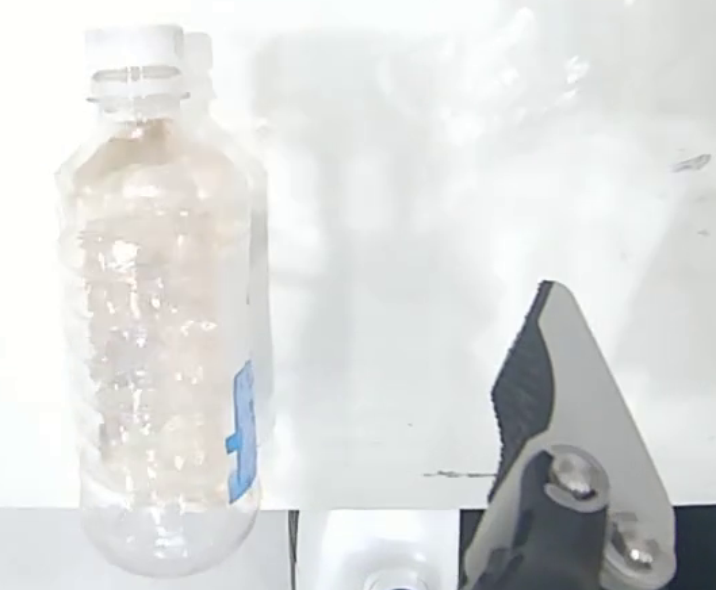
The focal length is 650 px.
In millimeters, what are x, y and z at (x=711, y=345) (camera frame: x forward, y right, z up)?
(285, 136, -19)

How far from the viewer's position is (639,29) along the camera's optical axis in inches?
9.31

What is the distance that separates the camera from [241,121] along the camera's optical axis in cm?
22.5

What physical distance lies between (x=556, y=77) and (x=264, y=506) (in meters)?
0.20

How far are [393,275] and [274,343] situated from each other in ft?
0.17

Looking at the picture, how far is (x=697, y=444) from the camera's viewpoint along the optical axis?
30.2 cm

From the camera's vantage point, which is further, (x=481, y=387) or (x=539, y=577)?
(x=481, y=387)

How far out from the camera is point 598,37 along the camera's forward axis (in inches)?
9.27

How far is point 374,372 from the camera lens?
268mm

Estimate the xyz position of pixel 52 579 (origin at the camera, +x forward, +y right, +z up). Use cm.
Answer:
(101.8, -50.5, -48.5)

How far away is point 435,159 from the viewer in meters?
0.24

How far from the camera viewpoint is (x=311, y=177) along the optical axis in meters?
0.24

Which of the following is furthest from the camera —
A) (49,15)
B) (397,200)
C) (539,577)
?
(397,200)

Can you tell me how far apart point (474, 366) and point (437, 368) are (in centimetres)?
1.4

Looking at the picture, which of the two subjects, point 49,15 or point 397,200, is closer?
point 49,15

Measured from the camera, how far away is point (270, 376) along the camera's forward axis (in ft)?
0.86

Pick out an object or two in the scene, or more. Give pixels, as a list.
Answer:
- clear plastic bottle (159, 333)

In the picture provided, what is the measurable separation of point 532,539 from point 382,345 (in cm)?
18.0
